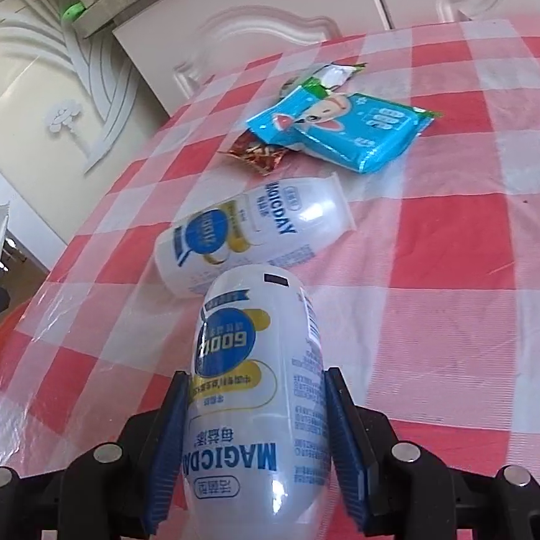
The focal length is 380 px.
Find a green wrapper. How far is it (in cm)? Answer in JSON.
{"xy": [329, 77], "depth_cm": 27.1}
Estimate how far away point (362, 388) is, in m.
0.136
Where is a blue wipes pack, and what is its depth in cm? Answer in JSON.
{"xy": [350, 130], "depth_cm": 21.1}
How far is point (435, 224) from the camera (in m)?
0.164
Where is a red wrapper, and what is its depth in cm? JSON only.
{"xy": [260, 155], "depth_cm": 25.2}
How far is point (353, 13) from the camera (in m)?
0.348
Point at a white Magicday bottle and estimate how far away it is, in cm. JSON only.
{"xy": [257, 401], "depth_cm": 9.4}
